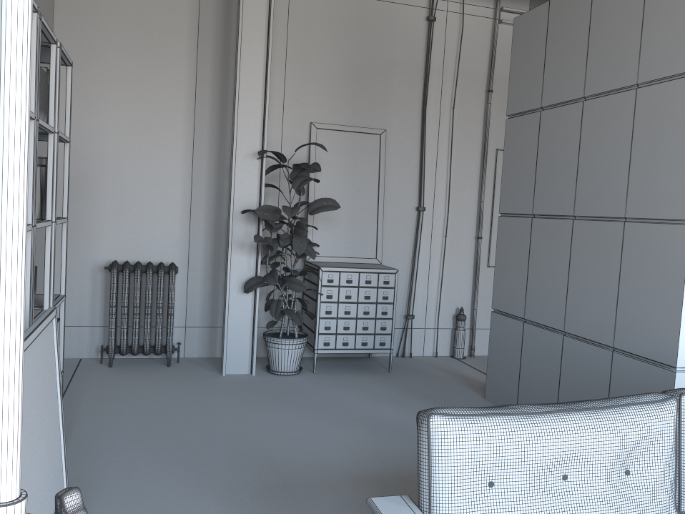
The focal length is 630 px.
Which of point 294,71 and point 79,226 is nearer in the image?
point 79,226

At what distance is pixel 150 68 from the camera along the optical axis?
603 cm

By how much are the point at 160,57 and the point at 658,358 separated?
495 centimetres

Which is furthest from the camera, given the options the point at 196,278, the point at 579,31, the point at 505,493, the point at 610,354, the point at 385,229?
the point at 385,229

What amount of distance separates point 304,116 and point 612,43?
3.18m

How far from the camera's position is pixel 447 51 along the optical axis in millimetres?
6851

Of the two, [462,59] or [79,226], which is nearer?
[79,226]

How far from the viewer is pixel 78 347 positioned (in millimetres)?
6058

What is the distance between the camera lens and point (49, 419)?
2175 millimetres

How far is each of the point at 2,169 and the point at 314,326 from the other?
566 centimetres

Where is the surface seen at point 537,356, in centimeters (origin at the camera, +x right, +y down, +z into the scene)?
(147, 75, 480)

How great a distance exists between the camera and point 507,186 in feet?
17.4

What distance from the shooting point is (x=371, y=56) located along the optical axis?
6618 mm

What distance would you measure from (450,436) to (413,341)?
4994 mm

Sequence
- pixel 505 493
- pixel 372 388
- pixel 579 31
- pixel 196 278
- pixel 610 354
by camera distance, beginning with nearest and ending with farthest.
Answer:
1. pixel 505 493
2. pixel 610 354
3. pixel 579 31
4. pixel 372 388
5. pixel 196 278

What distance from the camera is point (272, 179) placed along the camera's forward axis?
6441 millimetres

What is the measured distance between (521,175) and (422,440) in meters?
3.46

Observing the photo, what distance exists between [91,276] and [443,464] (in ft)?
15.9

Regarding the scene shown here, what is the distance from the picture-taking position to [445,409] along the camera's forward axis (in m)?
2.12

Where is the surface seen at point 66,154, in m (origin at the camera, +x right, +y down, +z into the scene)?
(-1.49, -0.55, 3.41)

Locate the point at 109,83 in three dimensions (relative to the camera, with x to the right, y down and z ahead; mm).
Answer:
(-2190, -1623, 5935)

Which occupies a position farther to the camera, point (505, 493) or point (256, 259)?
point (256, 259)

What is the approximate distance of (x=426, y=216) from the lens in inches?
273
